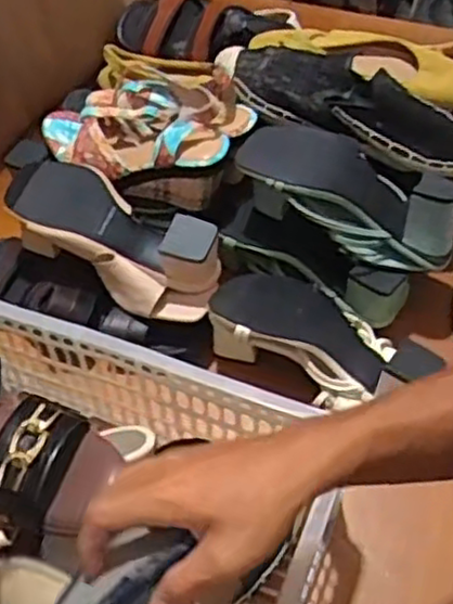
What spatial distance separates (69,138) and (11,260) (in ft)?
0.49

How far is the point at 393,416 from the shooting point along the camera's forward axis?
17.27 inches

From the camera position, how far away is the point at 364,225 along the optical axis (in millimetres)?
711

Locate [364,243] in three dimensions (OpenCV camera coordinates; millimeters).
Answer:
(134, -57, 723)

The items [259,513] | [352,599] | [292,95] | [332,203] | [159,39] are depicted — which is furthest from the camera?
[159,39]

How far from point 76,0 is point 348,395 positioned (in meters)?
0.60

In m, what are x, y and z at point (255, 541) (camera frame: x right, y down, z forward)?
(0.016, 0.130, 0.410)

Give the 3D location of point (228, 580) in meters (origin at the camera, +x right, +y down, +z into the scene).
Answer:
(0.001, 0.150, 0.410)

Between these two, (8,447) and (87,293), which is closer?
(8,447)

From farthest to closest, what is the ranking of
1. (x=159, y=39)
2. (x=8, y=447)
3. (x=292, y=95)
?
(x=159, y=39)
(x=292, y=95)
(x=8, y=447)

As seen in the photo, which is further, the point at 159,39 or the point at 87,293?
the point at 159,39

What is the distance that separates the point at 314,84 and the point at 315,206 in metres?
0.16

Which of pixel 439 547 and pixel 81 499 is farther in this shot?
pixel 439 547

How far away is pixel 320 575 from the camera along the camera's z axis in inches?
25.54

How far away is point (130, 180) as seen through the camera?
78.2 cm

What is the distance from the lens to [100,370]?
68.7 cm

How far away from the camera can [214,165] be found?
738 millimetres

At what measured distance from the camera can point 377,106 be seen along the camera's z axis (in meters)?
0.76

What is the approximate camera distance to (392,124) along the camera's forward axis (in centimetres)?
76.0

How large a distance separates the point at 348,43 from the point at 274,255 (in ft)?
0.84

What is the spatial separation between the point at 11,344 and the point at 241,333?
0.22 metres

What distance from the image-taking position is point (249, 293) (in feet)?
2.39

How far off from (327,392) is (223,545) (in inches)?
12.53
